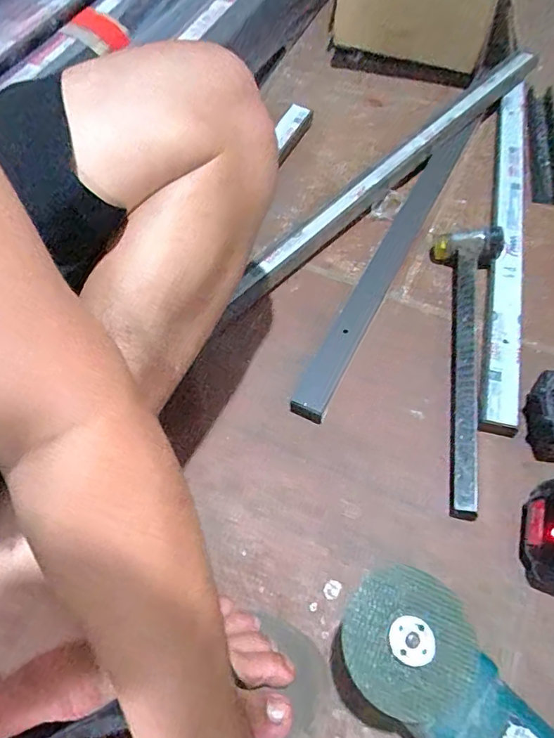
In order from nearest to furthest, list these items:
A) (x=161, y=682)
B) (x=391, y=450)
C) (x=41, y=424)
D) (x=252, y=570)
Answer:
(x=41, y=424) < (x=161, y=682) < (x=252, y=570) < (x=391, y=450)

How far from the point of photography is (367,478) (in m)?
0.497

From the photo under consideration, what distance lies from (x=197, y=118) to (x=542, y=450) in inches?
16.84

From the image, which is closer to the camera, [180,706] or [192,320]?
[180,706]

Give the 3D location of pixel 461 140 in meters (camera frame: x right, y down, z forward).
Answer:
(0.268, -0.332, 0.729)

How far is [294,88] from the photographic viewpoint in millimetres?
918

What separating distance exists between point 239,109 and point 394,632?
1.263 ft

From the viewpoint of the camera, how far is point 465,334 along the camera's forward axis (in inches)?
22.12

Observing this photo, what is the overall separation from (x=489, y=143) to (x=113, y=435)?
711 mm

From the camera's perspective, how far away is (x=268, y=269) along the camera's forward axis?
0.605 meters

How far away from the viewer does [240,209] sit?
1.265ft

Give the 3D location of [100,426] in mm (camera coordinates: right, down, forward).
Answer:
(-86, 28, 246)

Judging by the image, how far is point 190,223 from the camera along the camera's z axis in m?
0.361

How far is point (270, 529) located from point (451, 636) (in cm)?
18.2

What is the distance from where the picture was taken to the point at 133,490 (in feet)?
0.833

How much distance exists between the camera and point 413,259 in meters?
0.639

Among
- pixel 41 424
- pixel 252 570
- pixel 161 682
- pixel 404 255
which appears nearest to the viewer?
pixel 41 424

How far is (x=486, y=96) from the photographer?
79.0 cm

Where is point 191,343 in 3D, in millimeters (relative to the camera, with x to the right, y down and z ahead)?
(-67, -20, 391)

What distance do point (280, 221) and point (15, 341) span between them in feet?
1.698

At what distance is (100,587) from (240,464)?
247mm

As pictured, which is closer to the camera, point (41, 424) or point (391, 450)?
point (41, 424)

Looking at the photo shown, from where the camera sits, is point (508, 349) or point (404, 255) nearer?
point (508, 349)
